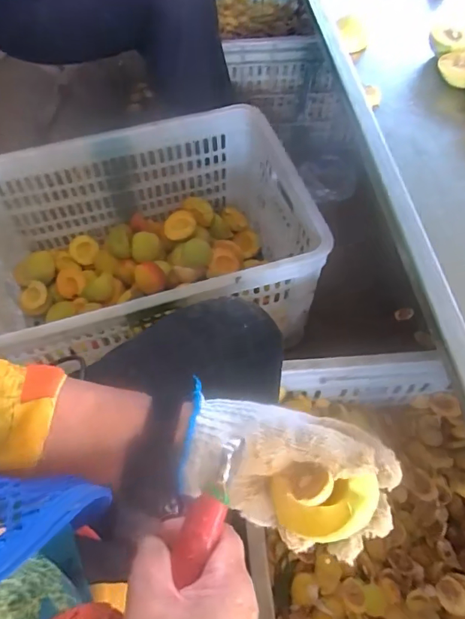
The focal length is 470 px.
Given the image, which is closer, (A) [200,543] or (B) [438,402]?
(A) [200,543]

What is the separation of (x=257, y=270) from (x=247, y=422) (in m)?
0.356

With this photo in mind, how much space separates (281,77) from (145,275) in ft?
1.705

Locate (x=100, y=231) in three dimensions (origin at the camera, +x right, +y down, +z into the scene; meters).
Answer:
(-0.262, -0.154, 0.932)

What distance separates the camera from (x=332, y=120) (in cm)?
110.2

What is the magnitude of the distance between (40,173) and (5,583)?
0.691m

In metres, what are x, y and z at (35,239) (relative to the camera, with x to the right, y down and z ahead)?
(-0.382, -0.135, 0.905)

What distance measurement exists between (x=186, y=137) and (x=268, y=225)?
212 millimetres

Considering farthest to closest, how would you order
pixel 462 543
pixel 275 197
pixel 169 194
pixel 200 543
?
pixel 169 194
pixel 275 197
pixel 462 543
pixel 200 543

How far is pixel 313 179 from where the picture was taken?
1.037 meters

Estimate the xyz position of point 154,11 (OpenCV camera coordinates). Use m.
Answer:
(-0.126, -0.477, 0.760)

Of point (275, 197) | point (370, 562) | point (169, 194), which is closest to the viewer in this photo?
point (370, 562)

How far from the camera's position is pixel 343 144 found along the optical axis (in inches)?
45.43

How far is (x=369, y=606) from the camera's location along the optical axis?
1.611 feet

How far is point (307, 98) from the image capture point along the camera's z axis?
1053mm

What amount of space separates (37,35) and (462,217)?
32.45 inches

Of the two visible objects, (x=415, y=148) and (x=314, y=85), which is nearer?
(x=415, y=148)

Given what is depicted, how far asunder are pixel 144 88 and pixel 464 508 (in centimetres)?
120.3

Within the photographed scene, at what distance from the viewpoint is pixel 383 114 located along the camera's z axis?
59.8 centimetres

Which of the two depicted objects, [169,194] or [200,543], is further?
[169,194]

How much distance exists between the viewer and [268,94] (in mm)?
1044

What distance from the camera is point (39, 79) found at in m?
1.196

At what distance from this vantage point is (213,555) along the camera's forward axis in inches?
9.71
